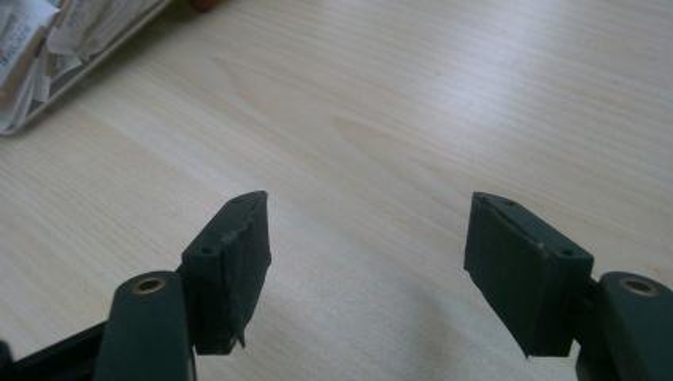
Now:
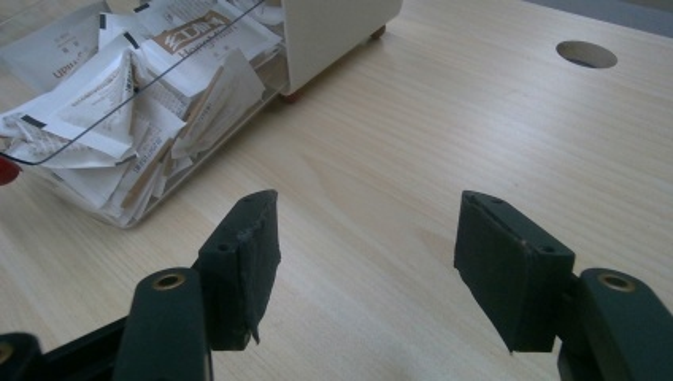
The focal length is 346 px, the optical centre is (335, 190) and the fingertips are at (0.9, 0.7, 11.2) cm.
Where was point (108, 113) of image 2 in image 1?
out of view
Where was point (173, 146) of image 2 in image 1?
[49, 38]
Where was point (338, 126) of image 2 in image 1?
[253, 30]
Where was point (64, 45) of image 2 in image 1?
out of view
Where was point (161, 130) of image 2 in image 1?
[28, 17]
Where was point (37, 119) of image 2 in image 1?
out of view
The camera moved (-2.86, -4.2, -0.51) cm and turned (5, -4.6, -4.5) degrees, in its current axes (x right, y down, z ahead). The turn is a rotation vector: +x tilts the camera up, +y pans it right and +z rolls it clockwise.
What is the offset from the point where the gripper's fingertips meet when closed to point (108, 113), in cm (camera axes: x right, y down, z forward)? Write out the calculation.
In image 1: out of view, so can't triangulate
Depth by eye ≈ 16.4 cm
Right of the camera = (x − centre x) × depth / focal length = (108 − 335) × 16.4 / 346 = -10.8 cm
Down from the camera = (y − centre y) × depth / focal length = (113 − 190) × 16.4 / 346 = -3.6 cm
Offset = (right, down, depth) − fingertips = (-10.8, -3.6, 16.4) − (0.9, 0.7, 11.2) = (-11.7, -4.3, 5.2) cm
Is that point where the fingertips would close? no
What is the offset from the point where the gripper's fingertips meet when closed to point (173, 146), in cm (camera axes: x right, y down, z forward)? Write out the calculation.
In image 1: (49, 38)
Lens distortion: small
With the camera's turn undone = (49, 38) rotated by (-5, 4.6, 4.5) degrees = (112, 62)
Shift in y = 62 − 146 = -84 px
Pixels from centre = 62 − 190 = -128 px
Depth = (focal length × move down − pixels from centre × move ahead) / shift = (346 × (-4.2) − (-128) × (-0.51)) / (-84) = (-1453.2 − 65.28) / (-84) = -1518.48 / (-84) = 18.1 cm
Right of the camera = (x − centre x) × depth / focal length = (173 − 335) × 18.1 / 346 = -8.5 cm
Down from the camera = (y − centre y) × depth / focal length = (146 − 190) × 18.1 / 346 = -2.3 cm
Offset = (right, down, depth) − fingertips = (-8.5, -2.3, 18.1) − (0.9, 0.7, 11.2) = (-9.4, -3.0, 6.9) cm
Is that point where the fingertips would close? no
